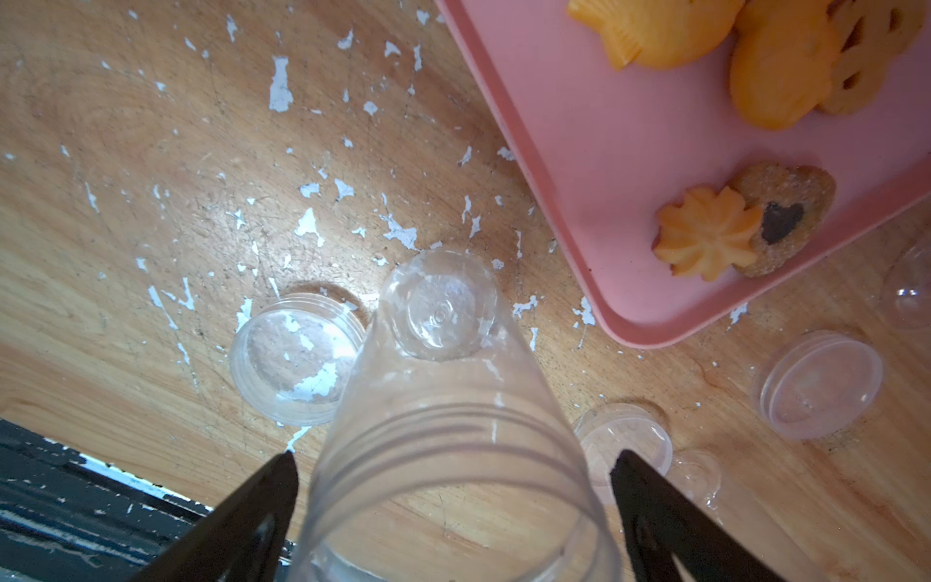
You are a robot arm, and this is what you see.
What width must the gripper clear to close on the lid at column 296, row 348 in centimetres? A rough figure will do. Answer in a sentence.
I'd say 6 centimeters.
Depth estimate for the pink tray, please. Use centimetres. A rough figure will do. Tell me briefly.
About 15 centimeters from the camera.
How far does the camera sit from the lid at column 296, row 348 in centimetres? A rough figure will do. Tell me briefly.
Roughly 18 centimeters.
